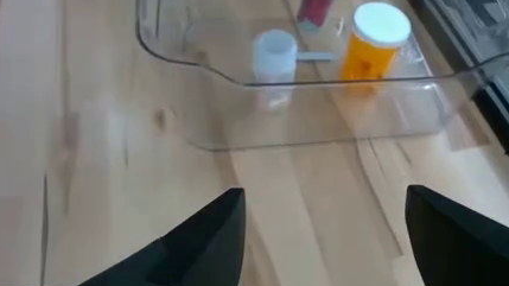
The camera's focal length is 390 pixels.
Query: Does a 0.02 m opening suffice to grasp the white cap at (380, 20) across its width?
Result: Nope
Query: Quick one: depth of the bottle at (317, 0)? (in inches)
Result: 10.9
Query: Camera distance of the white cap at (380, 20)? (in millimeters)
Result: 298
